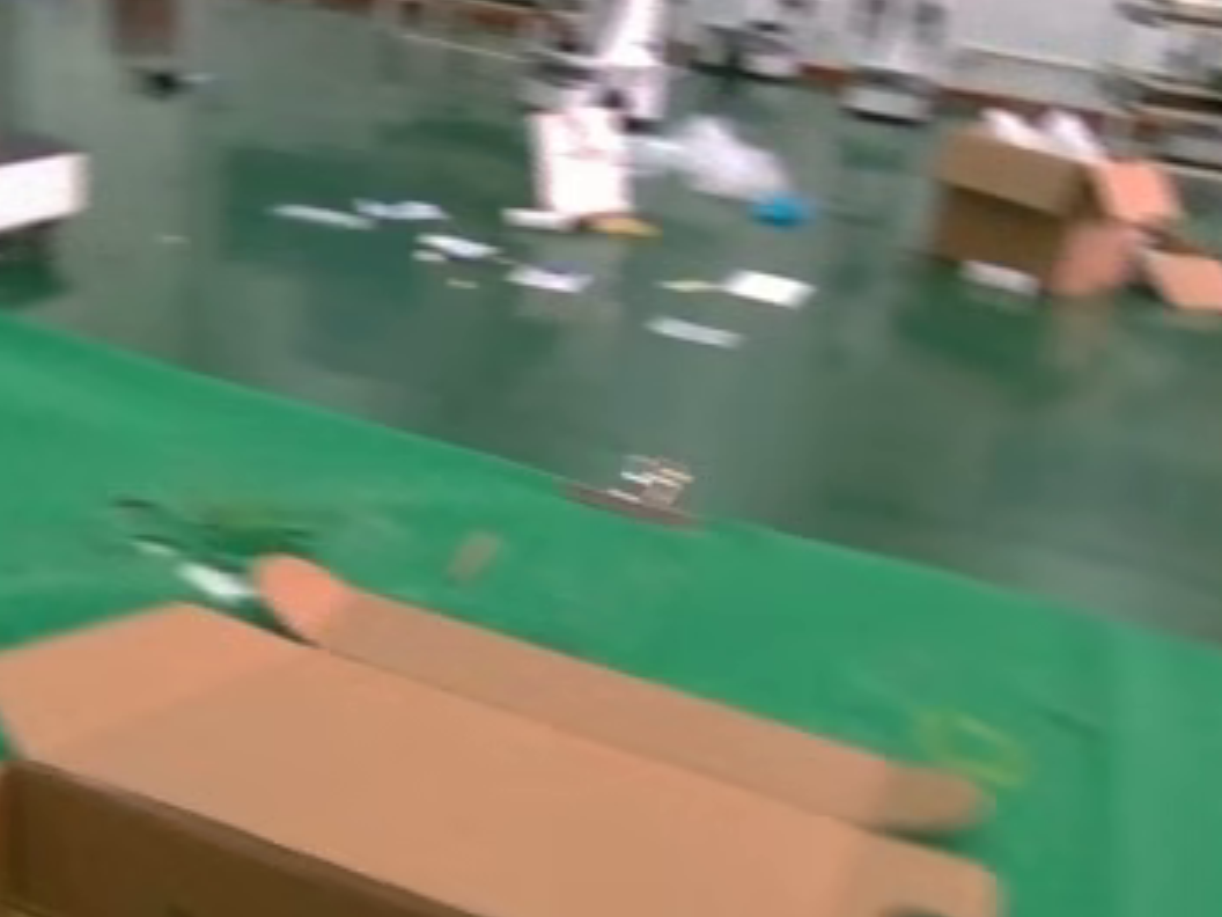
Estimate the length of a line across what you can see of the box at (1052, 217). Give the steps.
Real size: about 58.5 cm
Opposite edges: (943, 194), (1140, 237)
Size in pixels = sqrt((1140 - 943)^2 + (237 - 194)^2) = 202 px
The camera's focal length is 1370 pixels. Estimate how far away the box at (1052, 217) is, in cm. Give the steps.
Distance from the camera = focal length * real size / size in pixels = 1370 * 58.5 / 202 = 396.8 cm
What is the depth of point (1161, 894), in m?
0.483
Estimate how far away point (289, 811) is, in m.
0.394
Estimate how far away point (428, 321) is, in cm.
323.4
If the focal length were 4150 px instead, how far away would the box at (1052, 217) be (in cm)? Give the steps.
Distance from the camera = focal length * real size / size in pixels = 4150 * 58.5 / 202 = 1201.9 cm
